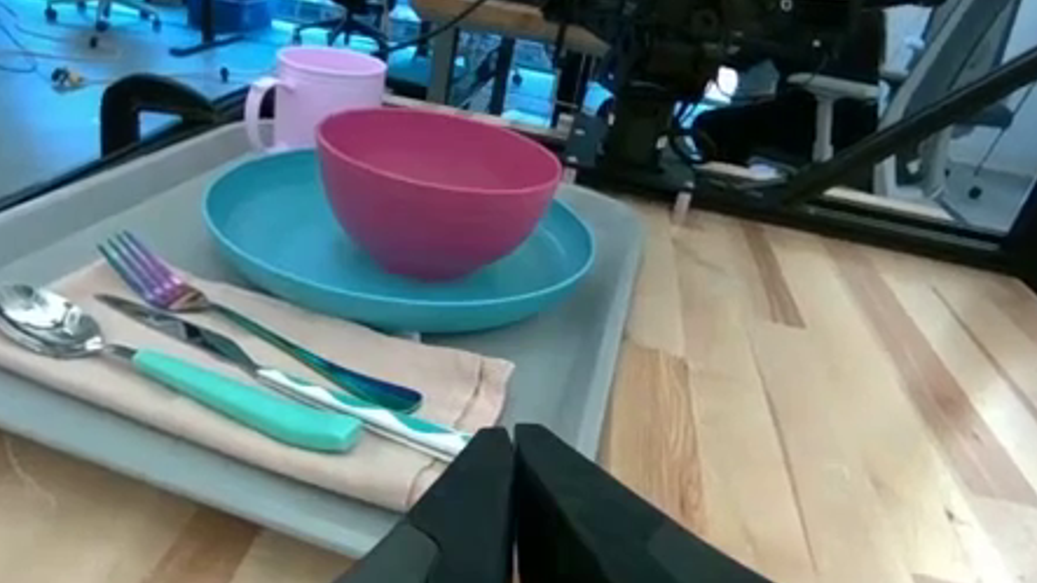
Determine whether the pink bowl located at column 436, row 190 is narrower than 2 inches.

no

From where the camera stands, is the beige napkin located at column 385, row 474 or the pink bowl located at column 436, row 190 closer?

the beige napkin

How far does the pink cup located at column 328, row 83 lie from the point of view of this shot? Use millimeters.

606 millimeters

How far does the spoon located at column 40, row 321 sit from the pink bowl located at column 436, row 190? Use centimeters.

20.4 centimeters

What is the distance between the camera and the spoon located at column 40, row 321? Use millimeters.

357 millimeters

